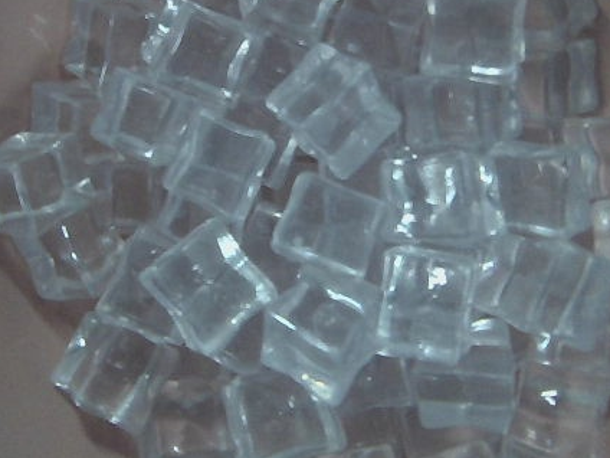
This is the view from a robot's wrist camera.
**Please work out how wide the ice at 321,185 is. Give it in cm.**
2.3 centimetres

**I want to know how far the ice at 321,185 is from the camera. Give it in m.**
0.162 metres

